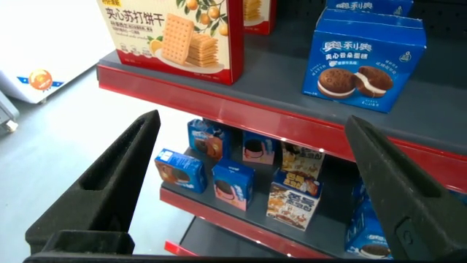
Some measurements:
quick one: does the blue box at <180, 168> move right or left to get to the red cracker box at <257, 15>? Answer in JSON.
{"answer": "right"}

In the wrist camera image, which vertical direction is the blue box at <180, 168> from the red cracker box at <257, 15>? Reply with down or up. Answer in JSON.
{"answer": "down"}

